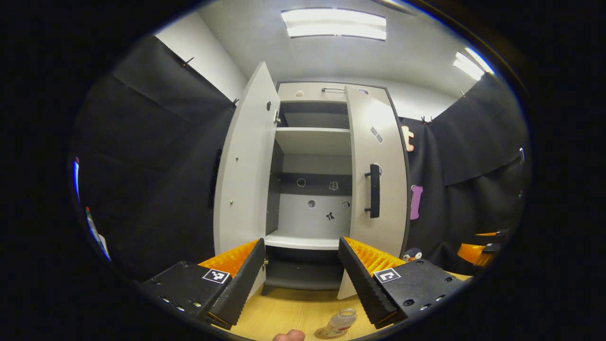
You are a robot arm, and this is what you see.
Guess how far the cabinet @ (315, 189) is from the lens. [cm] Maybe 72.5 centimeters.
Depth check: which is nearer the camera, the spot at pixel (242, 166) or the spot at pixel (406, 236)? The spot at pixel (242, 166).
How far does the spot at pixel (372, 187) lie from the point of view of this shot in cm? I'd say 36.8 centimeters.
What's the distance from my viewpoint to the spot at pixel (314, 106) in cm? The spot at pixel (314, 106) sits about 60.2 centimeters away.
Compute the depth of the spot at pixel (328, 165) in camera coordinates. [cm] The depth is 74.7 centimeters.
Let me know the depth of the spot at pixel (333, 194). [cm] Roughly 71.2 centimeters from the viewpoint.
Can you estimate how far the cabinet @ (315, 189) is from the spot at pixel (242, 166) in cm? About 47.9 centimeters, straight-line.
